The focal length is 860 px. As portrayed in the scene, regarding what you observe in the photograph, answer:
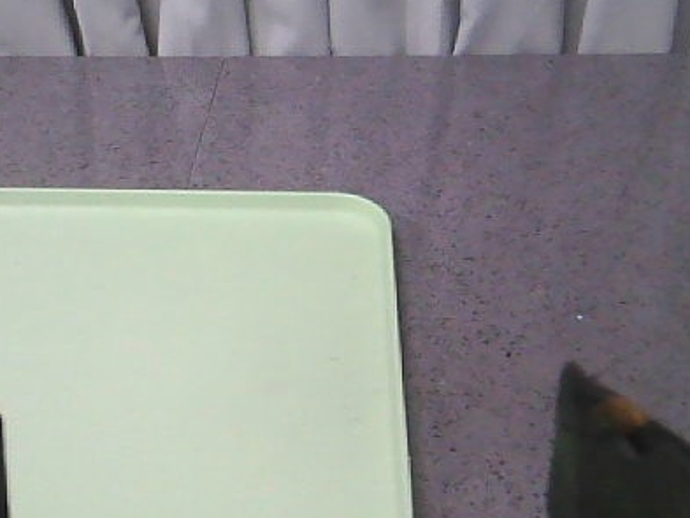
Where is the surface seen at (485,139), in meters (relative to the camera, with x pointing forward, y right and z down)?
(0.622, 0.098, -0.085)

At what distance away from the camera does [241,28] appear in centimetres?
72.9

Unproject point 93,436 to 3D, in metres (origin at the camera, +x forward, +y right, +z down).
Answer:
(0.387, -0.114, 0.080)

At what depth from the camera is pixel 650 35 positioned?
729mm

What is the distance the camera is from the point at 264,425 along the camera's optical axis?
398mm

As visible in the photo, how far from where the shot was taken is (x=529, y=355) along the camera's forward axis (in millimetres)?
445

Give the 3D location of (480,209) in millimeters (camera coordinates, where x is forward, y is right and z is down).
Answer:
(550, 84, -31)

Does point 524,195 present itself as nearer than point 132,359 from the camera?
No

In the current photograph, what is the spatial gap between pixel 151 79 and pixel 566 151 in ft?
1.080

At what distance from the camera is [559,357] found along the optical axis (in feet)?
1.463

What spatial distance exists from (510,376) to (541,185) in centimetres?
18.1

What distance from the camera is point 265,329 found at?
17.68 inches

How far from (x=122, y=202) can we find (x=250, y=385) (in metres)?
0.178

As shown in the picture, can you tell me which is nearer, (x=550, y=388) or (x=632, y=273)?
(x=550, y=388)

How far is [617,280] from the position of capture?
19.54 inches

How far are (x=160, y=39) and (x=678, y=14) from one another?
427mm

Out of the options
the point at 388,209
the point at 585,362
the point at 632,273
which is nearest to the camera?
the point at 585,362

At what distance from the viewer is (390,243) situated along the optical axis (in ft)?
1.635

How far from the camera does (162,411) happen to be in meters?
0.401

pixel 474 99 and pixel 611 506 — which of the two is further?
pixel 474 99

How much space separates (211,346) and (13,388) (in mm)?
98

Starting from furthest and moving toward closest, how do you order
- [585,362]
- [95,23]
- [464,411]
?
[95,23] > [585,362] > [464,411]

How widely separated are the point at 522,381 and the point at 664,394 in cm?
6.4
